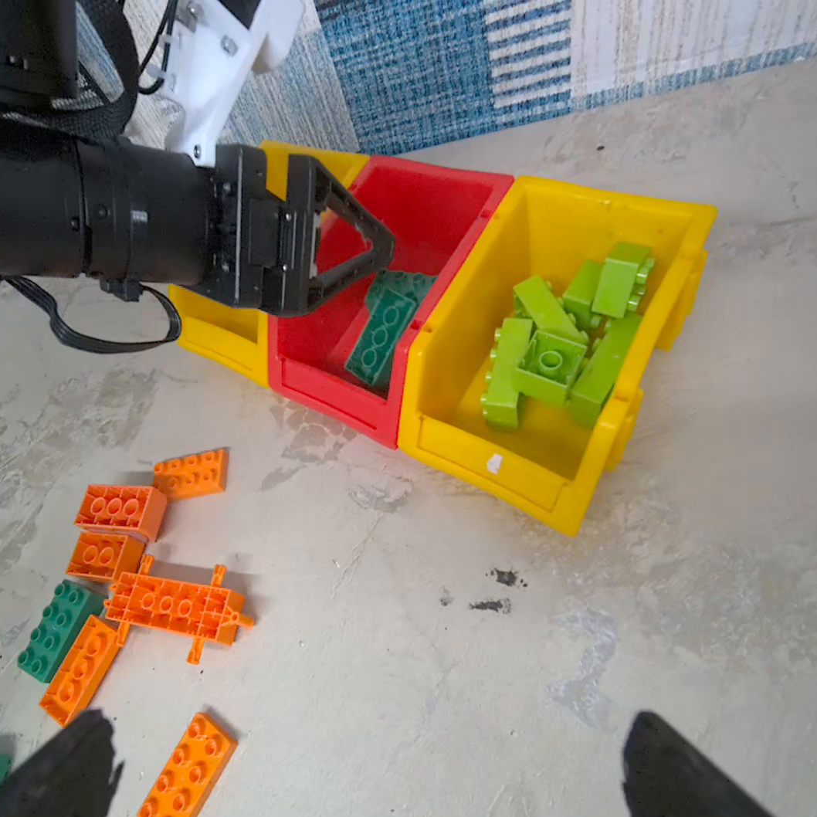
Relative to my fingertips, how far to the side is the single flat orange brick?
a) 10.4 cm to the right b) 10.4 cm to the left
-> b
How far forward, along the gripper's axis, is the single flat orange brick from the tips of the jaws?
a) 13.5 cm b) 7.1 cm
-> a
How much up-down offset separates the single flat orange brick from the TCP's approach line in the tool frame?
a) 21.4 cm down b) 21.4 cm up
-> a
